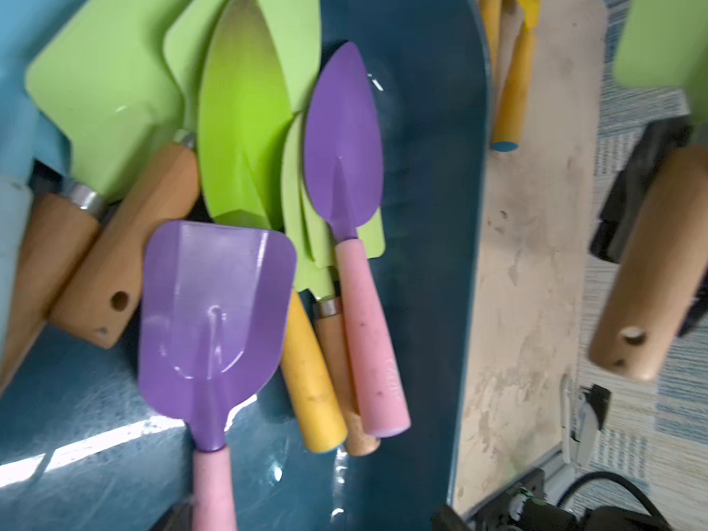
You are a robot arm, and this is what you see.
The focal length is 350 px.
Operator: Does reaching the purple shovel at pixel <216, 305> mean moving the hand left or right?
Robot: Left
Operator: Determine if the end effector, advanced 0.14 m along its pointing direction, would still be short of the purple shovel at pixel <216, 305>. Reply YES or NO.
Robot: NO
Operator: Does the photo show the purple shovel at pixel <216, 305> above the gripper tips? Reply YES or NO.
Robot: YES
